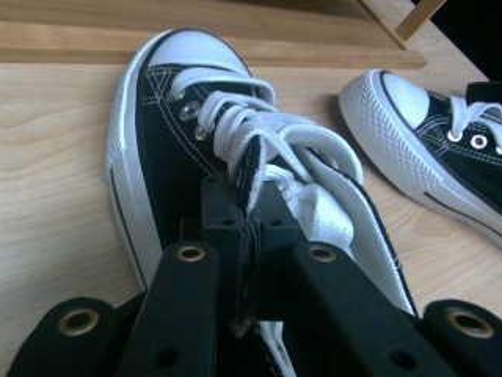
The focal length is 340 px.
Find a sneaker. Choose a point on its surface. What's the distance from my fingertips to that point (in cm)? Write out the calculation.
Where the fingertips would meet: pixel (234, 208), depth ≈ 11.2 cm
Sneaker: pixel (452, 153), depth ≈ 22.4 cm
Forward = object depth - fingertip depth = 22.4 - 11.2 = 11.2 cm
Right of the fingertips ≈ 15.6 cm
Down from the fingertips ≈ -3.0 cm
Straight-line distance = √(forward² + right² + down²) = √(11.2² + 15.6² + (-3.0)²) = 19.4 cm
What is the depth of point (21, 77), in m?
0.178
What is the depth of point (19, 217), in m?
0.140
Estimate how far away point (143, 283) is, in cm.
12.3
